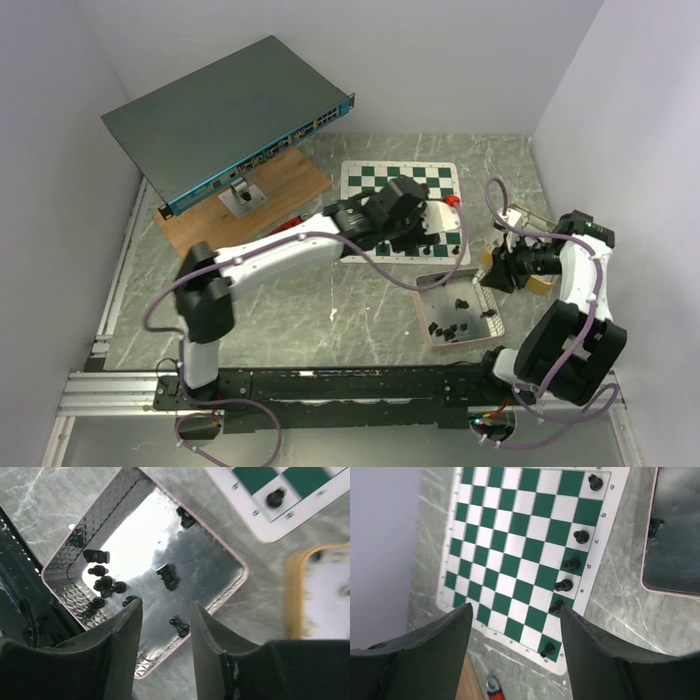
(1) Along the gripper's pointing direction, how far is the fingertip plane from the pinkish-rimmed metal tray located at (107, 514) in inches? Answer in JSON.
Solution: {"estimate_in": 6.1}
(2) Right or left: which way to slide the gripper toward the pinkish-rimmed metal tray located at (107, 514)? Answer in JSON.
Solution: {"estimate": "left"}
